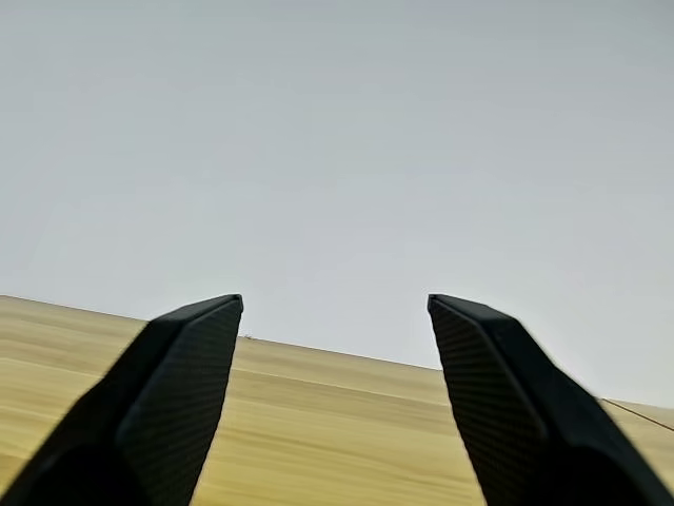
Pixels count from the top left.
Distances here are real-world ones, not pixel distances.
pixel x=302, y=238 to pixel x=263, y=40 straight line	352 mm
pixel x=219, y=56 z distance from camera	571 mm
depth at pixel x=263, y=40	563 mm
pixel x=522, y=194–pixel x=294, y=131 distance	426 mm
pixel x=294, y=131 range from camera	578 mm
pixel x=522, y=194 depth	575 mm
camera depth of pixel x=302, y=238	602 mm
